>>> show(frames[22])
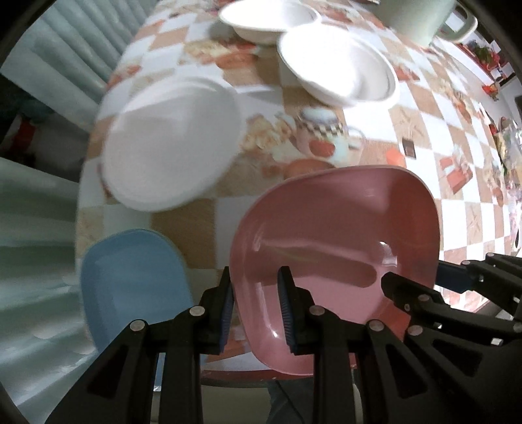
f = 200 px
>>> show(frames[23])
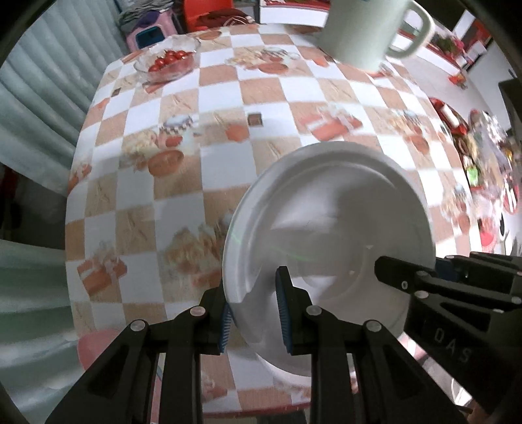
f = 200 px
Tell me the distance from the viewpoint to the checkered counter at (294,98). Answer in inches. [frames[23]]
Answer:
9.7 inches
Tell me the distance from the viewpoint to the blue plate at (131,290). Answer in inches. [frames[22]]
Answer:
6.2 inches
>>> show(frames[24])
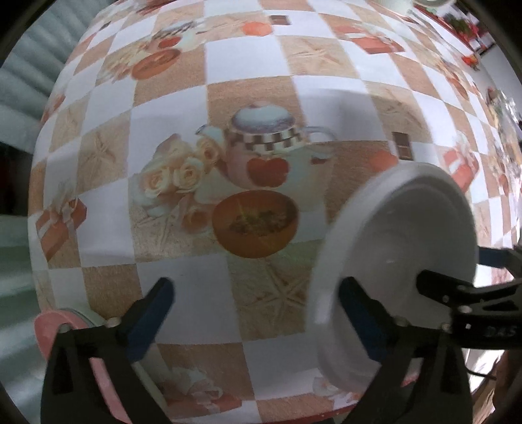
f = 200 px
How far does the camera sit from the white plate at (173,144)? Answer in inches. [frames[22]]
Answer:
6.9 inches
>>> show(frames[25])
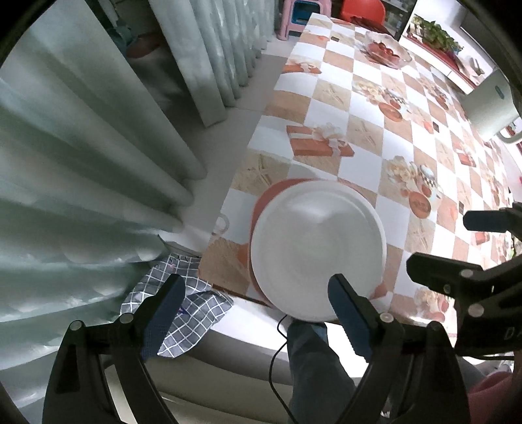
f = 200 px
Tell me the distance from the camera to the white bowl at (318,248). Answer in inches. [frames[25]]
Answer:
8.5 inches
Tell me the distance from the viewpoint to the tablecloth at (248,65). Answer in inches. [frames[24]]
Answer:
4.9 inches
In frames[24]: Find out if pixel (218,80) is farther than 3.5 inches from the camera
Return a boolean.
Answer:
true
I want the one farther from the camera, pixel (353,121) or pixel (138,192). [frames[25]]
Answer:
pixel (138,192)
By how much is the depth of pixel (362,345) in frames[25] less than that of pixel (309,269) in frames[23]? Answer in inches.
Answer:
3.1 inches
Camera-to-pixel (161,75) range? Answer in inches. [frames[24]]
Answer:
5.0 inches
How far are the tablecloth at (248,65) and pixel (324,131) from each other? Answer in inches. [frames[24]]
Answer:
3.2 inches
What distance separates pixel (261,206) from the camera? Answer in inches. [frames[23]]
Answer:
4.1 inches
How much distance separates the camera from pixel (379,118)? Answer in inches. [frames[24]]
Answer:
4.7 inches
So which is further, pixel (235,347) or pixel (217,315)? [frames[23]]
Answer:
pixel (235,347)
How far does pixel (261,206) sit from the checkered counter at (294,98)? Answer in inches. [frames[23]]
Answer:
9.0 inches
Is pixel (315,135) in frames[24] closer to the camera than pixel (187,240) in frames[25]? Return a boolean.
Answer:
true
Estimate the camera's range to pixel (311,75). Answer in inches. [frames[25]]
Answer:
10.9 inches
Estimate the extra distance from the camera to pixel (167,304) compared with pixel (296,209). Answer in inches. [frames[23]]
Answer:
2.6 inches
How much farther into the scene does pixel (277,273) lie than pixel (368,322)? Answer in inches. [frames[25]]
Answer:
5.1 inches
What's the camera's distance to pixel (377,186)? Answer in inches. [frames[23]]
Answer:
4.7 inches
